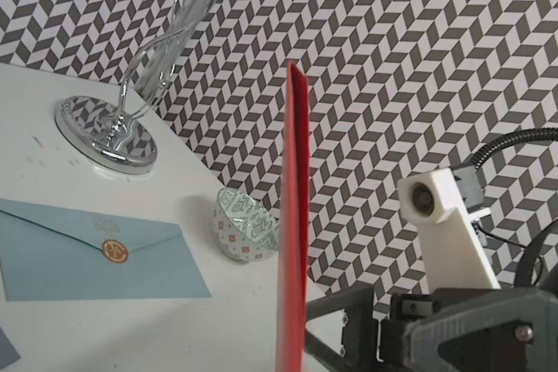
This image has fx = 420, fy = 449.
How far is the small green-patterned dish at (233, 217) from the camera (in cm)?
61.1
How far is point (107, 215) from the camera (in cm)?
48.2
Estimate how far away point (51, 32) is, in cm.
63.7
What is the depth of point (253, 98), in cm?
80.3
